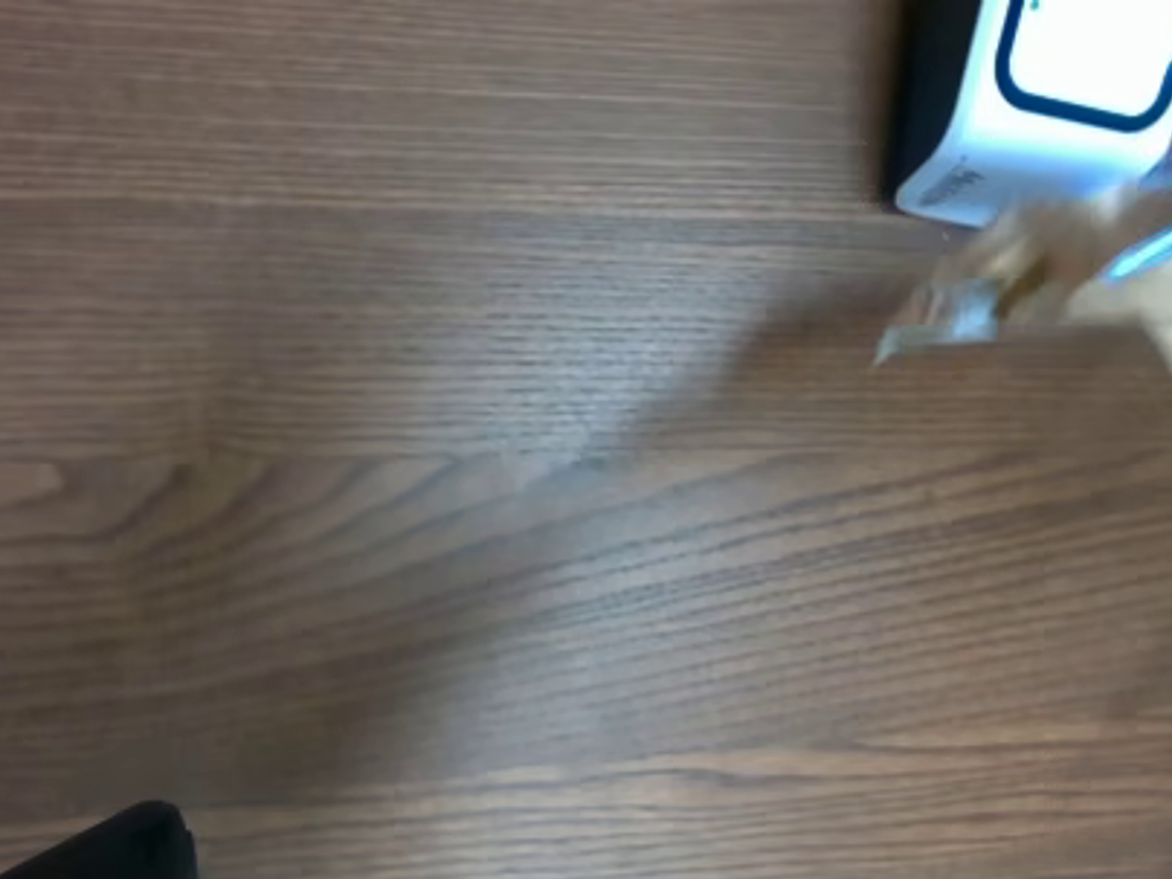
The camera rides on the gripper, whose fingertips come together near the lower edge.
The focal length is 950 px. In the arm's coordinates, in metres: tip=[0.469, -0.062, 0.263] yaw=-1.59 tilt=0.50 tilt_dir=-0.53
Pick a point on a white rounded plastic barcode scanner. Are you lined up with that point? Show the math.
White rounded plastic barcode scanner: pixel (1042, 88)
Where the gripper would land: (489, 592)
Error right in the picture ~ 0.182 m
Error up in the picture ~ 0.182 m
Picture right, in the arm's axes = (cos(yaw), sin(yaw)) = (cos(-1.59), sin(-1.59)) = (-0.019, -1.000)
Picture up, in the arm's axes = (-sin(yaw), cos(yaw)) = (1.000, -0.019)
Move = error right * picture right + error up * picture up = 0.182 * (-0.019, -1.000) + 0.182 * (1.000, -0.019) = (0.179, -0.185) m
Goal = tip + move = (0.469, -0.062) + (0.179, -0.185) = (0.648, -0.247) m
Length of the move = sqrt(0.179**2 + (-0.185)**2) = 0.257 m
Lined up (within 0.02 m)? 0.257 >= 0.02, so no
